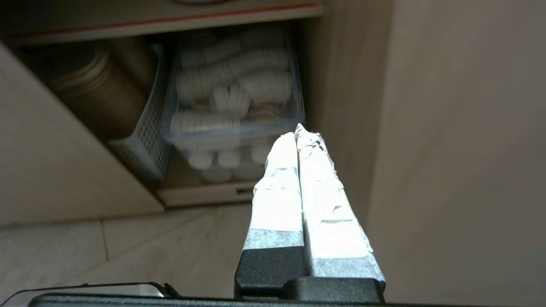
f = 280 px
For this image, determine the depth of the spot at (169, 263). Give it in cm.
72.2
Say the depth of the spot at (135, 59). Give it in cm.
66.4
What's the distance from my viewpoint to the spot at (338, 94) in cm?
35.3
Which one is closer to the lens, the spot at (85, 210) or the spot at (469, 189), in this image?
spot at (469, 189)
